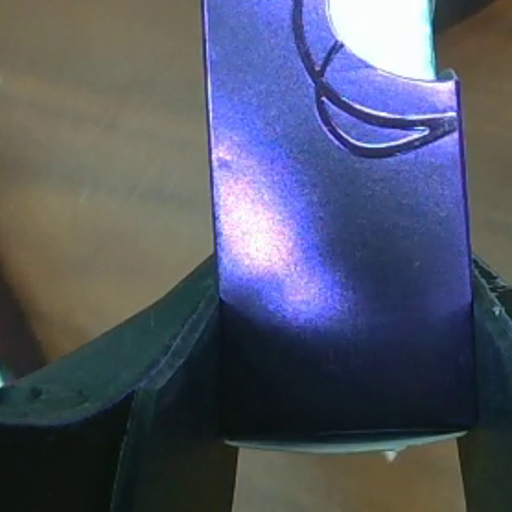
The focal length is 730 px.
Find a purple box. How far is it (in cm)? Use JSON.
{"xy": [343, 245], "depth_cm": 11.7}
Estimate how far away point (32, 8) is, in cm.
30.6
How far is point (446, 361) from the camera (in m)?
0.114
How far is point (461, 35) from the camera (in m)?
0.282
